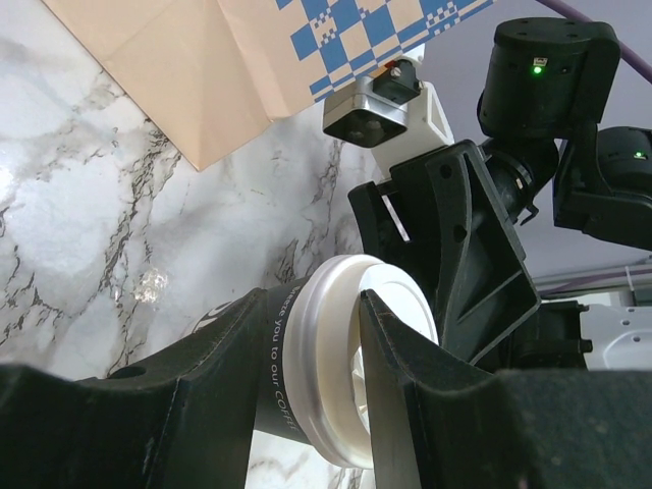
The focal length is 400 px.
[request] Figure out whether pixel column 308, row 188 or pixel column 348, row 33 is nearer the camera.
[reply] pixel column 348, row 33
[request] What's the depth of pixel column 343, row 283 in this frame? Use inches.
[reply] 5.9
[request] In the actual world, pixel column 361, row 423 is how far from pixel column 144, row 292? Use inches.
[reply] 5.3
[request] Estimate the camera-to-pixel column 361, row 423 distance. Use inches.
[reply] 5.4
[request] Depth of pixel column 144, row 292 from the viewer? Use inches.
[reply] 8.2
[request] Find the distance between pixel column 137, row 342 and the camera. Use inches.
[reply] 7.9
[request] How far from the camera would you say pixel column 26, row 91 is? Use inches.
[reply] 7.2
